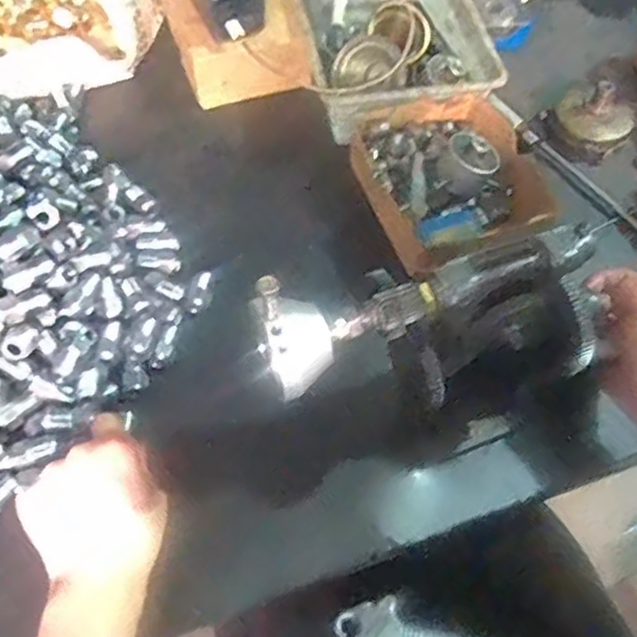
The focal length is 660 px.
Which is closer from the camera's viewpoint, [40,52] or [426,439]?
[426,439]

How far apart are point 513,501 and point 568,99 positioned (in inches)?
16.46

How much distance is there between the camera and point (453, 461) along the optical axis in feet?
1.594

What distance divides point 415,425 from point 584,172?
0.326 m

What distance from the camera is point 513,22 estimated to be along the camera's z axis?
0.737 meters

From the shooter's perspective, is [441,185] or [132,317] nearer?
[132,317]

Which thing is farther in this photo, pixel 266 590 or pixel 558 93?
pixel 558 93

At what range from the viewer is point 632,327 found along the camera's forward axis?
0.447 meters

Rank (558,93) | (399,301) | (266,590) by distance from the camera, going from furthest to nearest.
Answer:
1. (558,93)
2. (266,590)
3. (399,301)

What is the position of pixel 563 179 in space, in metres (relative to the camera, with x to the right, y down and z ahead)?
(0.239, -0.135, 0.648)

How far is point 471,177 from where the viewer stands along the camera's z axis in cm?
57.8

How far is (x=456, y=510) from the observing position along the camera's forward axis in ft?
1.547

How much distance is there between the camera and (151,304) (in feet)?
1.722

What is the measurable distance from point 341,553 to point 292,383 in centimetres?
18.5

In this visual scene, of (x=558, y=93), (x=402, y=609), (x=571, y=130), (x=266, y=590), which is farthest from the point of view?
(x=558, y=93)

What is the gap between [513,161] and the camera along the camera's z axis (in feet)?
1.973

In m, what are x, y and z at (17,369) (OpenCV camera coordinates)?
(-0.207, 0.036, 0.459)

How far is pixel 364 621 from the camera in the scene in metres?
0.540

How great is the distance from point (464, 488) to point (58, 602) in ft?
0.913

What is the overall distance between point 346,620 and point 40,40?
0.627 m

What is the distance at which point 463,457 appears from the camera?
487mm

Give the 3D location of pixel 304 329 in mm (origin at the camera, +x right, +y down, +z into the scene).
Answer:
(-7, 6, 326)

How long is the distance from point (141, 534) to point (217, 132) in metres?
0.408
